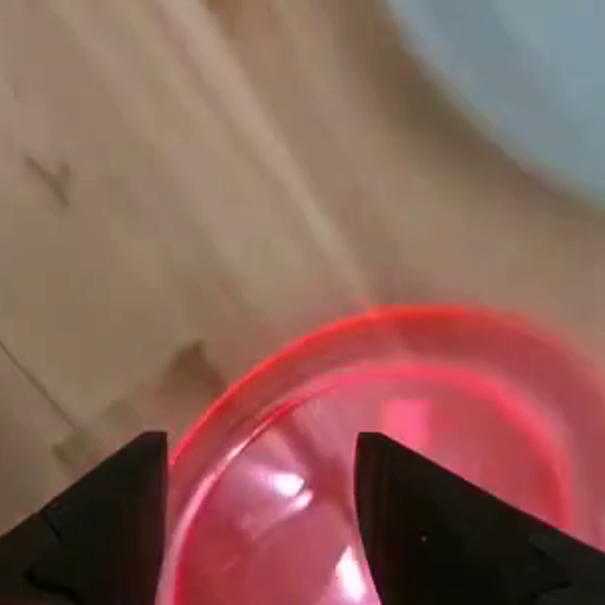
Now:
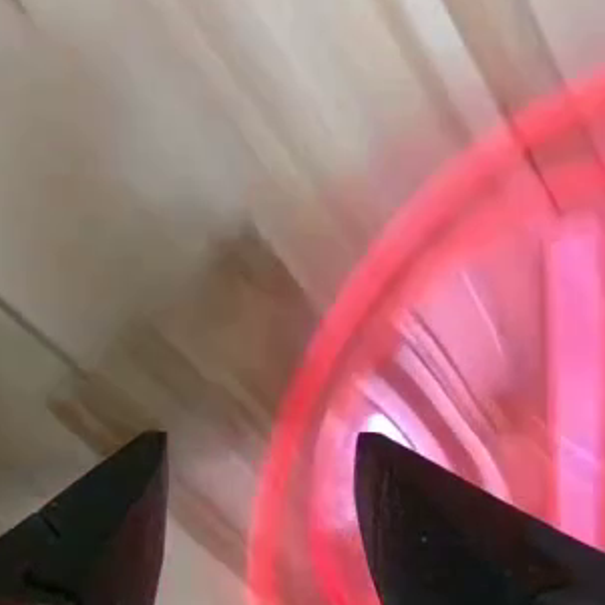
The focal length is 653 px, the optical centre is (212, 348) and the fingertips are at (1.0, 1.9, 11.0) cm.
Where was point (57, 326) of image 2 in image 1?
[66, 397]
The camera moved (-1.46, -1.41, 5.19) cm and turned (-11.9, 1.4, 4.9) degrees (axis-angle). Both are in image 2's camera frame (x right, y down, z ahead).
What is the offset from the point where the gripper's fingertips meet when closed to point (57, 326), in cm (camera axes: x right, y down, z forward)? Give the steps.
In image 1: (66, 397)
Lens distortion: small
With the camera's turn undone = (66, 397) rotated by (11.9, -1.4, -4.9) degrees = (47, 274)
Disparity in y = 274 - 326 = -52 px
Pixels from centre = 274 - 348 = -74 px
Depth = (focal length · move down - pixels from centre · move ahead) / disparity = (653 · (-1.41) - (-74) · 5.19) / (-52) = (-920.73 - (-384.06)) / (-52) = -536.67 / (-52) = 10.3 cm
Right of the camera = (x - centre x) · depth / focal length = (57 - 212) · 10.3 / 653 = -2.4 cm
Down from the camera = (y - centre y) · depth / focal length = (326 - 348) · 10.3 / 653 = -0.3 cm
From the fingertips = (right, down, depth) - fingertips = (-2.4, -0.3, 10.3) - (1.0, 1.9, 11.0) = (-3.4, -2.2, -0.7) cm
Between the fingers? no
